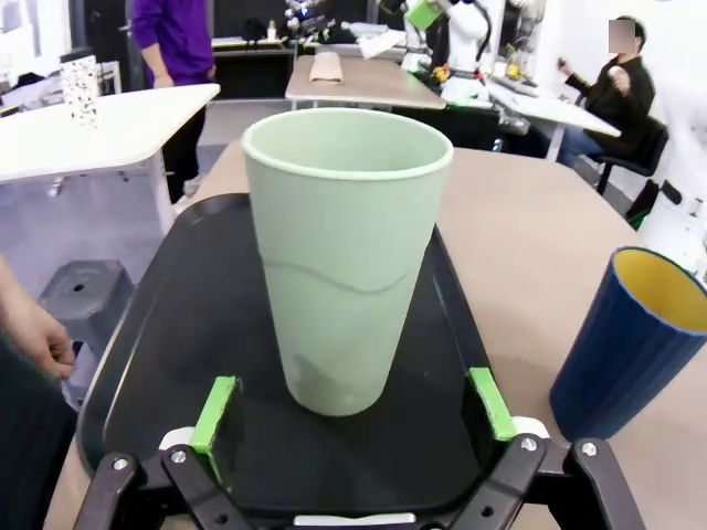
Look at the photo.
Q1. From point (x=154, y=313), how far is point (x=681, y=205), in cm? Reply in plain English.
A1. Point (x=154, y=313) and point (x=681, y=205) are 75.3 centimeters apart.

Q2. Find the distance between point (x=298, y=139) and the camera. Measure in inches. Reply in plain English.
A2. The distance between the lens and point (x=298, y=139) is 7.3 inches.

